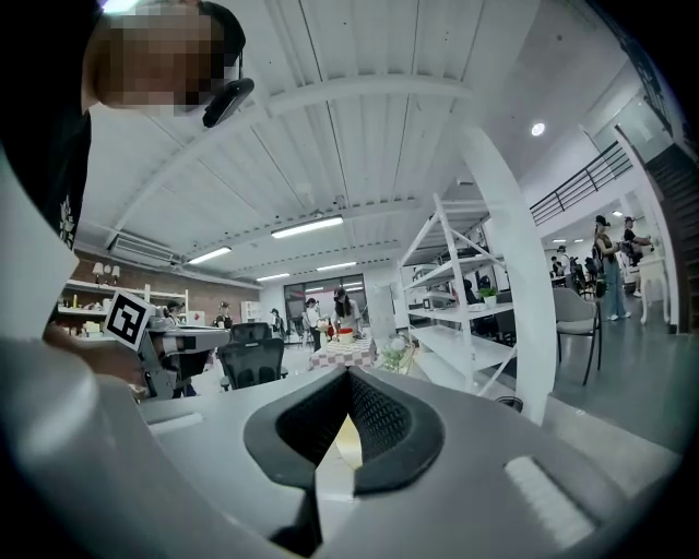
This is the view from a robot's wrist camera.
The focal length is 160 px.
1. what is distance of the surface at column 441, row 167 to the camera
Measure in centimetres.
168.3 centimetres.
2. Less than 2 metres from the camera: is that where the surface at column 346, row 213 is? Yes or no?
No
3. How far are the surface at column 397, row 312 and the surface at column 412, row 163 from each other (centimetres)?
472.2 centimetres
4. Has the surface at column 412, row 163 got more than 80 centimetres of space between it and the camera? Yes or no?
Yes
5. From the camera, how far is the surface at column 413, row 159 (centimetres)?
The camera is 175.5 centimetres from the surface at column 413, row 159.
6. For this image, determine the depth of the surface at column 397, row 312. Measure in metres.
Approximately 5.638 metres.
